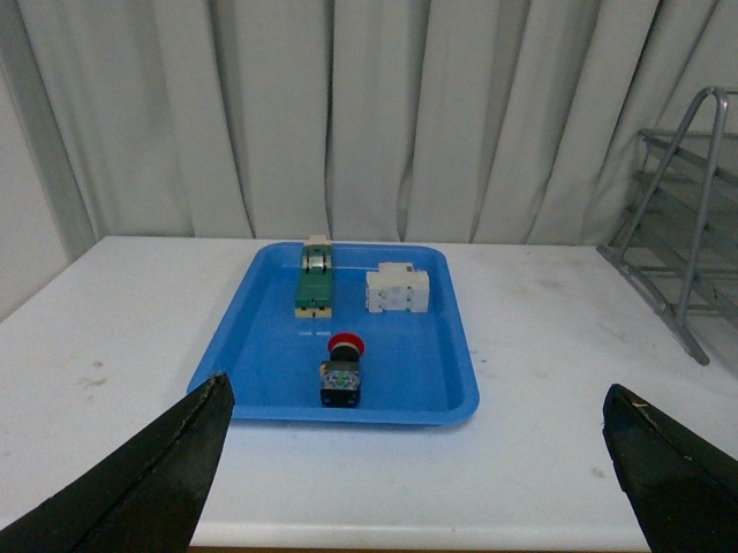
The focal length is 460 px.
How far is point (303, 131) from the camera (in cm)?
62.5
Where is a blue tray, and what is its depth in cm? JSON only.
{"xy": [419, 380], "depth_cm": 47.2}
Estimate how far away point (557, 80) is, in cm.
59.8
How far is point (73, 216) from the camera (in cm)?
68.6
